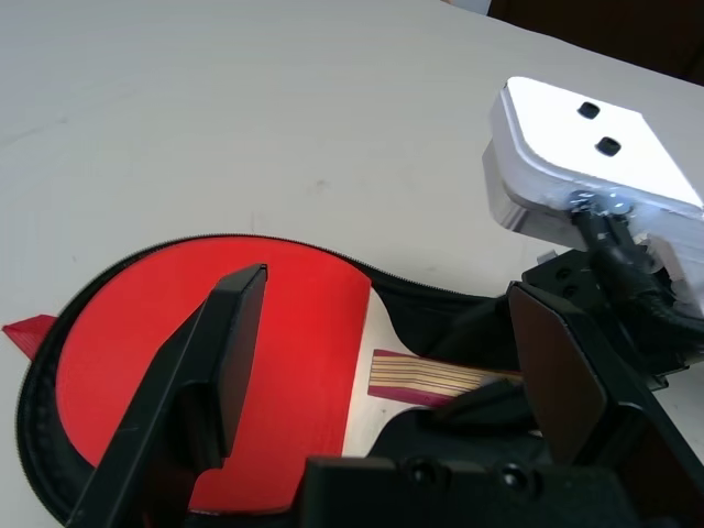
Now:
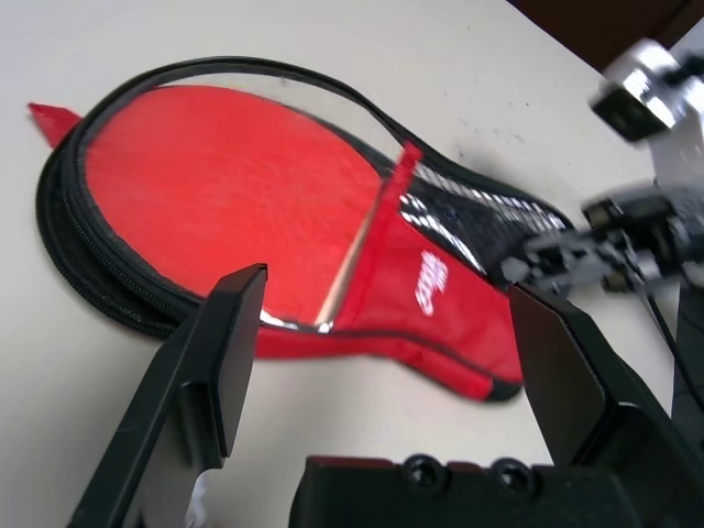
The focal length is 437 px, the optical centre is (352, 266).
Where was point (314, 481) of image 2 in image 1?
on the gripper
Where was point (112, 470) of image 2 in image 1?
on the gripper
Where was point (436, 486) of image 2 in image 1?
on the gripper
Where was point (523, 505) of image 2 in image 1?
on the gripper
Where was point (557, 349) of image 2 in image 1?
on the gripper
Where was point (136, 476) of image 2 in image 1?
on the gripper
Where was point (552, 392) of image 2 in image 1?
on the gripper
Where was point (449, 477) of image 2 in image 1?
on the gripper
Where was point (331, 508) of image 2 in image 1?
on the gripper
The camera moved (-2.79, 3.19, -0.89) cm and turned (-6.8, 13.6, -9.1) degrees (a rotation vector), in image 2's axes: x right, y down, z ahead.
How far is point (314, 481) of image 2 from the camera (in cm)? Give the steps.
In image 1: it moves with the camera, so can't triangulate
Estimated depth: about 5.9 cm
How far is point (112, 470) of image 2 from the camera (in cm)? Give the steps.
In image 1: it moves with the camera, so can't triangulate
Estimated depth: about 6.1 cm
